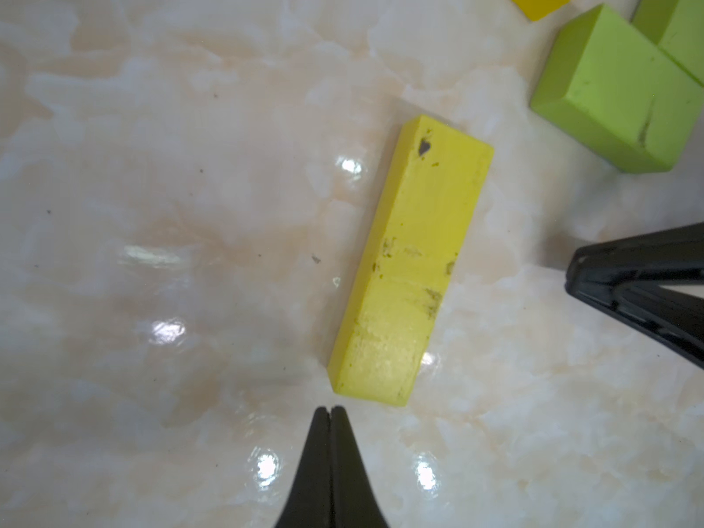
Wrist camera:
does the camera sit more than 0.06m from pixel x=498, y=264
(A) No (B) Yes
(B) Yes
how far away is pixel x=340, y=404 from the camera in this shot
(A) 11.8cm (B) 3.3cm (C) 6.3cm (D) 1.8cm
(A) 11.8cm
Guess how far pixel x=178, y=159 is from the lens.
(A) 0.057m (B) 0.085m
(B) 0.085m
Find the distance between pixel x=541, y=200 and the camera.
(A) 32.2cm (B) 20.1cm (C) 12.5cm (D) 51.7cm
(C) 12.5cm
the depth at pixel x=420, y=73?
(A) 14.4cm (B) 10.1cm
(B) 10.1cm
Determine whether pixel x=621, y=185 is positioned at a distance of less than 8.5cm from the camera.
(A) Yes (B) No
(B) No
